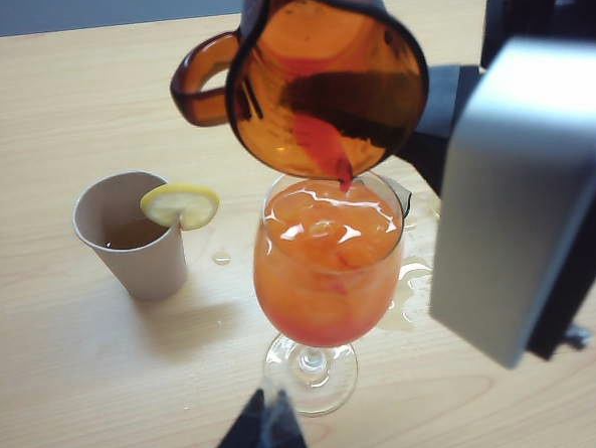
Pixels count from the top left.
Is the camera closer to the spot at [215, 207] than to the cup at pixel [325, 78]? no
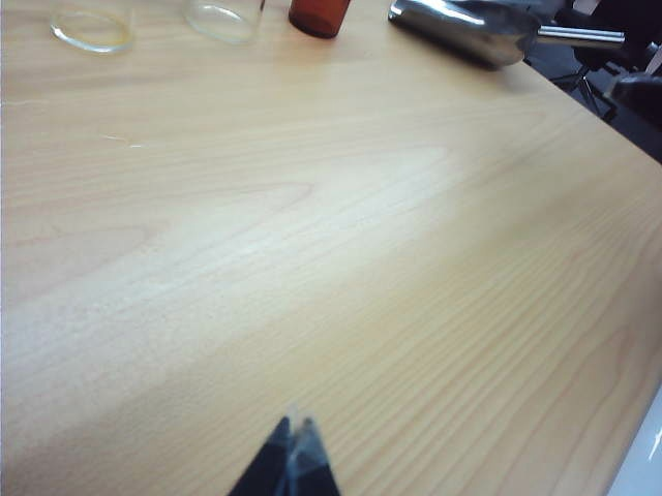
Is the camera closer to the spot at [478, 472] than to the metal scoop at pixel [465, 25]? yes
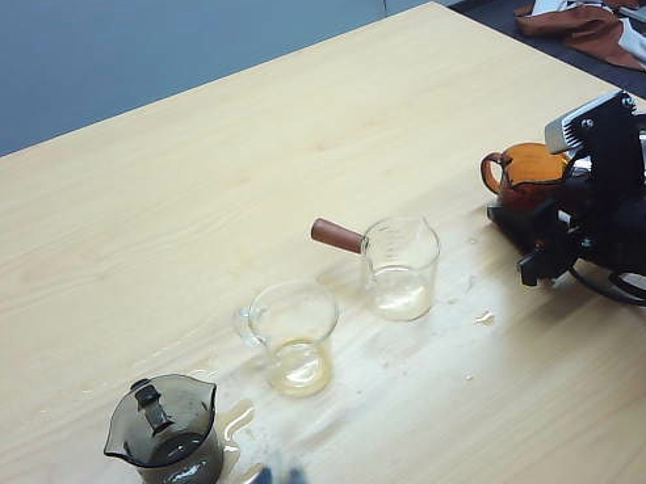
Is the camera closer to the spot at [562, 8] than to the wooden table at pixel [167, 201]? no
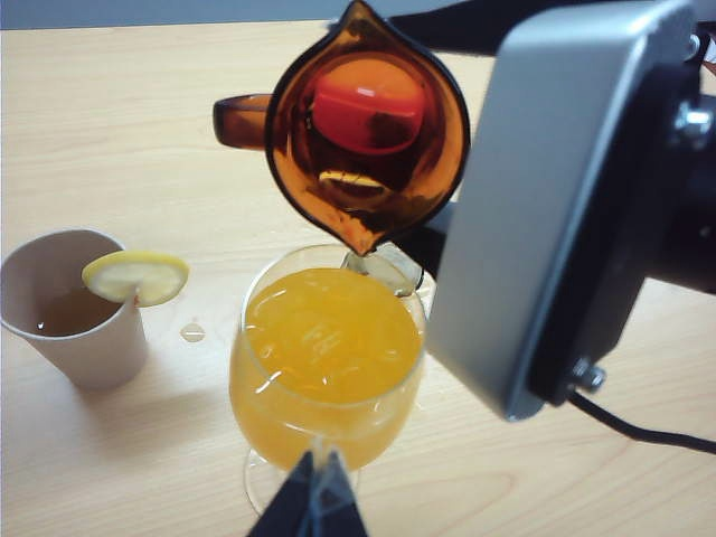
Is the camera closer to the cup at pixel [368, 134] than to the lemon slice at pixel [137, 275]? yes
